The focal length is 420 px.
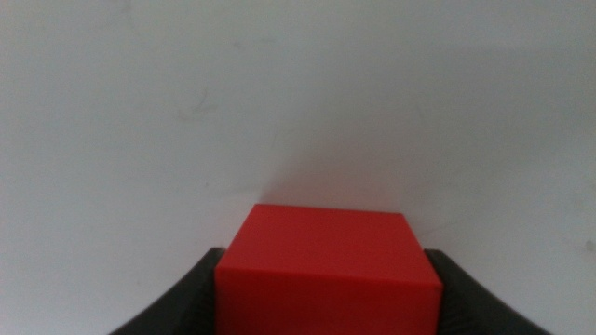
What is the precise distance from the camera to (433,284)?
9.7 cm

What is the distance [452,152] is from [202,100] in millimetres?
86

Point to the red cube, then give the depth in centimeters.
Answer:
(325, 270), 9.9 centimeters

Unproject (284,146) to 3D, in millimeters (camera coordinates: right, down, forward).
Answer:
(-5, -7, 145)

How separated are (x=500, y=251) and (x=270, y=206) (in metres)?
0.083

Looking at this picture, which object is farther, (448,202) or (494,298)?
(448,202)

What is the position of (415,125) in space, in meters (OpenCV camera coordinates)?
(0.039, -0.014, 0.142)

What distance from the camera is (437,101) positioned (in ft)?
0.458

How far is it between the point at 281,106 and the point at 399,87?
0.130 feet

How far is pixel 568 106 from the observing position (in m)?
0.137

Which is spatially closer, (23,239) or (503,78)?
(503,78)

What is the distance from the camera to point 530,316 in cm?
15.3

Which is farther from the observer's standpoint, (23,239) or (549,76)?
(23,239)

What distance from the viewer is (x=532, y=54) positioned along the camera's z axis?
5.30 inches

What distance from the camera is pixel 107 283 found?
16.1cm

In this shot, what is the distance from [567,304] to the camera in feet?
0.501

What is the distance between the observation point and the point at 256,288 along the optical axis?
0.098m

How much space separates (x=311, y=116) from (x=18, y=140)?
4.08 inches
